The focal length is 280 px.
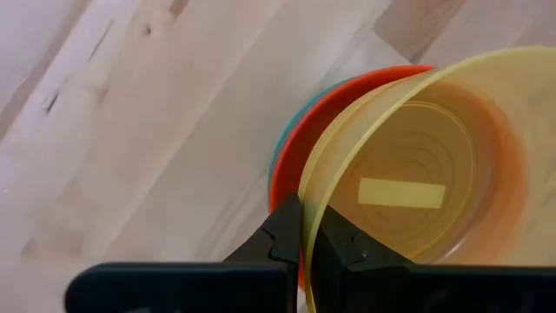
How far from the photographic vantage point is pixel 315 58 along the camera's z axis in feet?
0.556

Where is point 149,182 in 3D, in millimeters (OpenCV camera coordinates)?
(-82, 15, 177)

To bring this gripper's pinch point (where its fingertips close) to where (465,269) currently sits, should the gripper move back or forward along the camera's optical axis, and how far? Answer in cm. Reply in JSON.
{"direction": "back", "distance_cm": 7.4}

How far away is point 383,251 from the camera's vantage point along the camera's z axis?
6.4 cm

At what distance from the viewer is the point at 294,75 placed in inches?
6.71

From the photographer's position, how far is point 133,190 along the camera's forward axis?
0.584ft

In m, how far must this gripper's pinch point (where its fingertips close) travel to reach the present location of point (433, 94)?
0.070

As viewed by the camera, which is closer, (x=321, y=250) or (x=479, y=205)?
(x=321, y=250)

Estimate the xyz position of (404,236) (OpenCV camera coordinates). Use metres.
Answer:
(0.062, 0.038, 0.139)

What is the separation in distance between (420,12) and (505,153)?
0.316 feet

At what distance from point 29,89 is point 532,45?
30.9 cm

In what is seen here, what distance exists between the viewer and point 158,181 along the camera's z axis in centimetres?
17.8

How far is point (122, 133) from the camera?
17.0 cm

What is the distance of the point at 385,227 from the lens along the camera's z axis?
0.136 m

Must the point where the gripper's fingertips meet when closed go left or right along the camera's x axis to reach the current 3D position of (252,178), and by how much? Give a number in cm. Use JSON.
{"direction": "left", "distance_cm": 2.8}

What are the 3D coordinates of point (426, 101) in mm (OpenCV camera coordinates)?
(61, -24, 117)

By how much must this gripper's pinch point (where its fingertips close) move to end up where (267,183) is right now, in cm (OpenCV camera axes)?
(-1.8, -0.3, 7.4)

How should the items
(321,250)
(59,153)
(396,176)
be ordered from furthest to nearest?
(59,153), (396,176), (321,250)

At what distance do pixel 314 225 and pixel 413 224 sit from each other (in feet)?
0.271

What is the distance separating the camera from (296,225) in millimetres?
78

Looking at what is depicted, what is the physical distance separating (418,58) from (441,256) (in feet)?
0.384

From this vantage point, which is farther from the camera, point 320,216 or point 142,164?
point 142,164

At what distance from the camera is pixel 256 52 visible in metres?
0.166

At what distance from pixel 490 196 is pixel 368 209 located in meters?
0.064

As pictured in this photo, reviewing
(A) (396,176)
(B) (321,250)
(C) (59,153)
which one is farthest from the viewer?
(C) (59,153)

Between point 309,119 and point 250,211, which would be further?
point 250,211

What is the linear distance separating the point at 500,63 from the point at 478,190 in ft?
0.215
